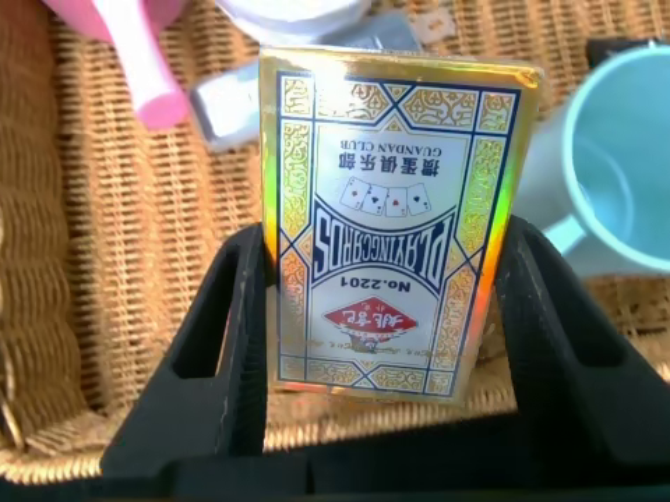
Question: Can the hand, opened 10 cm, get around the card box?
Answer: Yes.

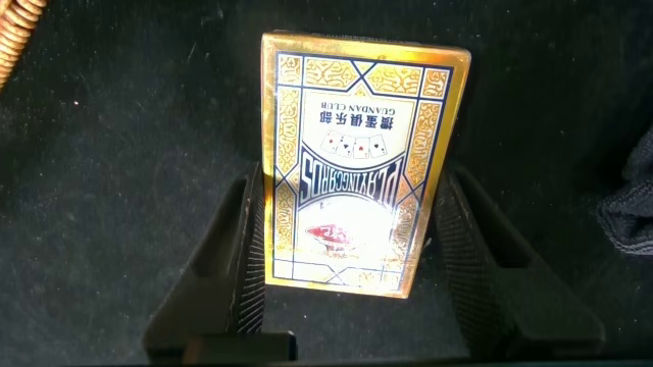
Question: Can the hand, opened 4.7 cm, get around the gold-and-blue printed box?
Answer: No.

